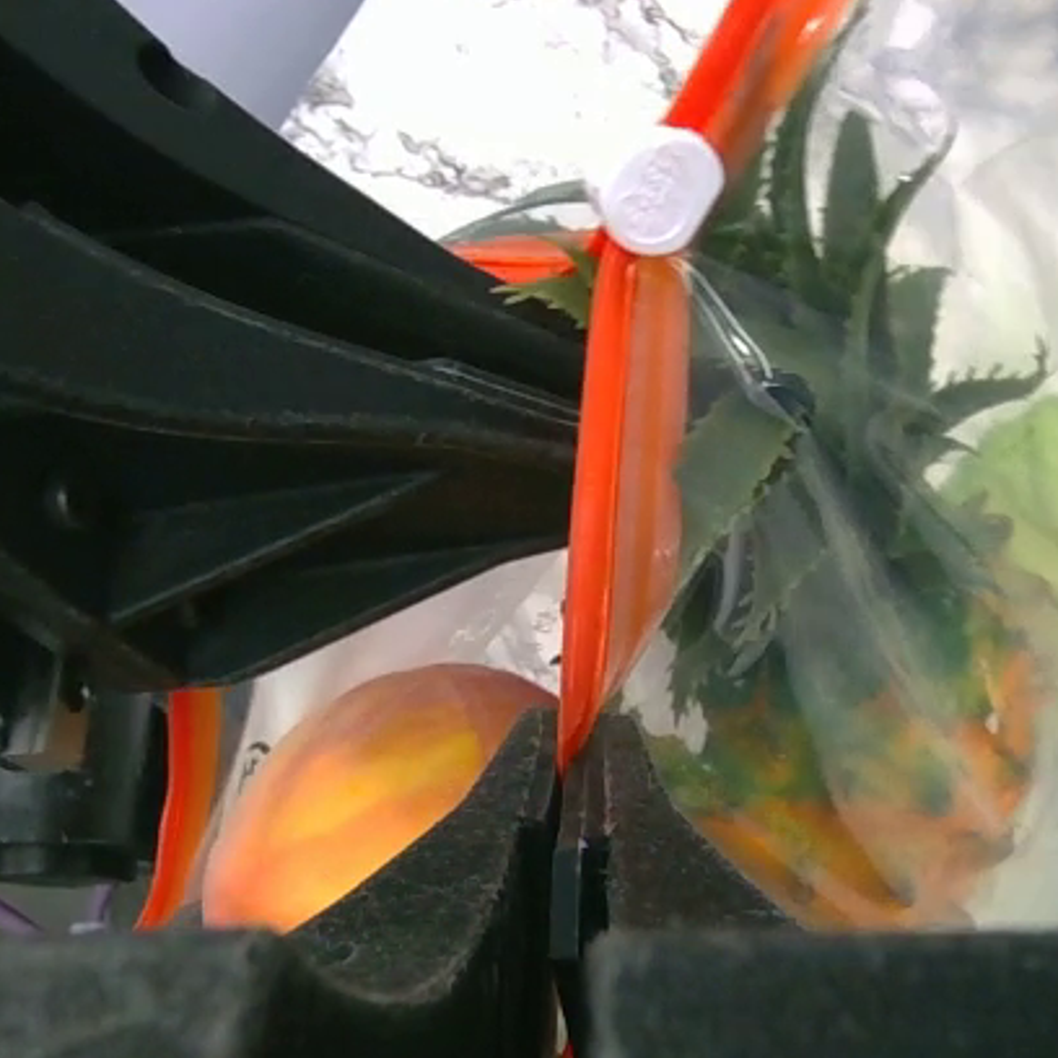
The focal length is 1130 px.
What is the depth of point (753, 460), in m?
0.16
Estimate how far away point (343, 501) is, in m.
0.14
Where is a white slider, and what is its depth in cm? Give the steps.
Position in the image: (654, 188)
Edge pixels: (607, 233), (715, 153)
Apparent size = sqrt((715 - 607)^2 + (233 - 153)^2) = 134 px
Physical size ≈ 1.6 cm
Distance from the camera = focal length * physical size / apparent size = 1130 * 1.6 / 134 = 13.5 cm
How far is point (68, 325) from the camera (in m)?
0.11
